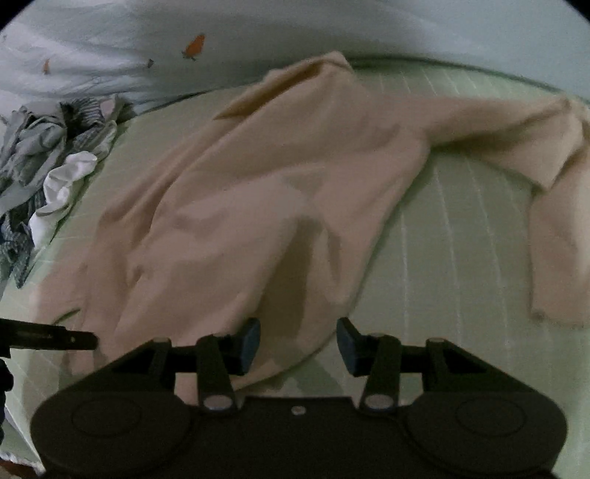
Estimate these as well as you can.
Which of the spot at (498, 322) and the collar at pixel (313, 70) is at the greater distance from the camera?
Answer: The collar at pixel (313, 70)
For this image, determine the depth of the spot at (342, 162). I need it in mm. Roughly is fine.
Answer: 267 millimeters
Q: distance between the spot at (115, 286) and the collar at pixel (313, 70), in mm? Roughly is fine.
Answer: 327 millimeters
